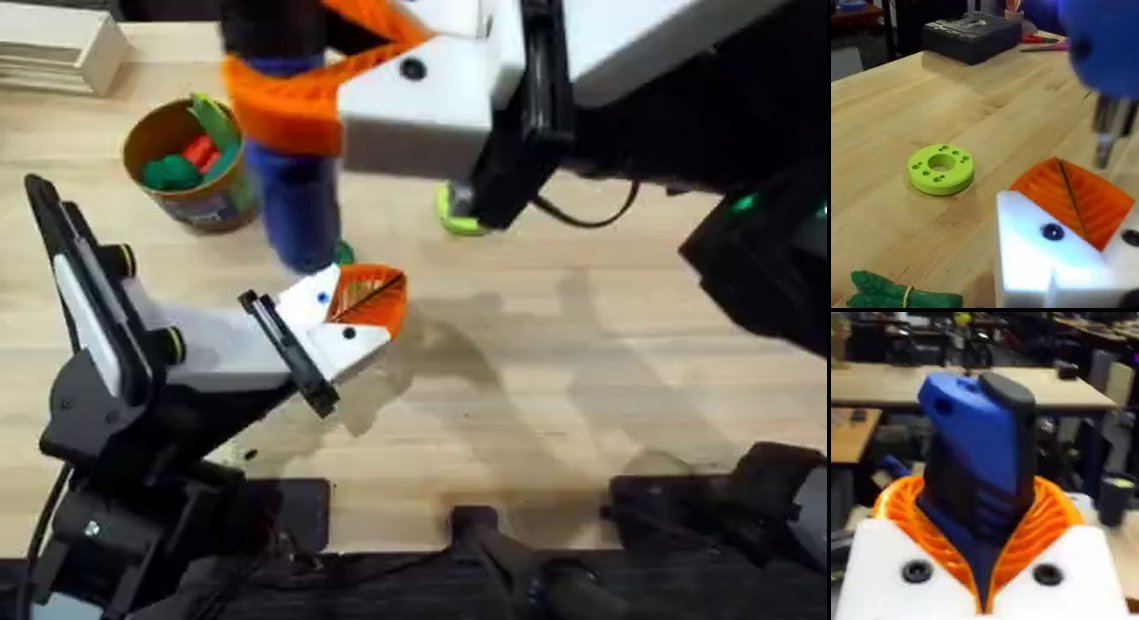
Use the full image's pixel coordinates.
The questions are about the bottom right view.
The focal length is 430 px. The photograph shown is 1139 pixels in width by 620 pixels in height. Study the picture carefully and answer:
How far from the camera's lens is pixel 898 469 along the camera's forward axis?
1.301m

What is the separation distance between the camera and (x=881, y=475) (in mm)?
1313

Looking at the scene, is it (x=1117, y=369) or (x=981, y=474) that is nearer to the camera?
(x=981, y=474)

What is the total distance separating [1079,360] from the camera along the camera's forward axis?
195.34 inches

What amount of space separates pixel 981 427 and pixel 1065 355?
512.3cm

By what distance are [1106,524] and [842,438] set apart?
119.6 centimetres

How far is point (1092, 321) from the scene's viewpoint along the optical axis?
200.84 inches

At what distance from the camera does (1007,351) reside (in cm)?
528.2

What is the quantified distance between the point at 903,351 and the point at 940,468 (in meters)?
3.449

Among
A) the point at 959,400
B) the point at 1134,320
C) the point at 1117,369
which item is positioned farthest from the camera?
the point at 1134,320

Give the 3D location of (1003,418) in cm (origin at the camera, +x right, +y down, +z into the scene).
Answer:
(0.7, -1.8, 15.7)

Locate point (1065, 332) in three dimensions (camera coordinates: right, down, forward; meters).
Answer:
(0.943, -1.581, 5.015)

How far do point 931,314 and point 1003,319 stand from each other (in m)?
1.172

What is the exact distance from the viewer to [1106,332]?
4636 mm

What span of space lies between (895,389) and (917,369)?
0.722 metres

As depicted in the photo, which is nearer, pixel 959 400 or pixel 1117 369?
pixel 959 400

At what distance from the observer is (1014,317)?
5.273 m

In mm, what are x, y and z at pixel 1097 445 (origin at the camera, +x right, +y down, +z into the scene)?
(640, -120, 2441)

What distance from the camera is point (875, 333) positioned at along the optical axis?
13.059 ft

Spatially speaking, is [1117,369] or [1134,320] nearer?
[1117,369]

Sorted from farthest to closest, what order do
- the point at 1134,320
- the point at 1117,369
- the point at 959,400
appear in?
the point at 1134,320, the point at 1117,369, the point at 959,400

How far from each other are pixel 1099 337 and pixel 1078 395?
2.362 m

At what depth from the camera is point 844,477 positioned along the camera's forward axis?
176.5 cm
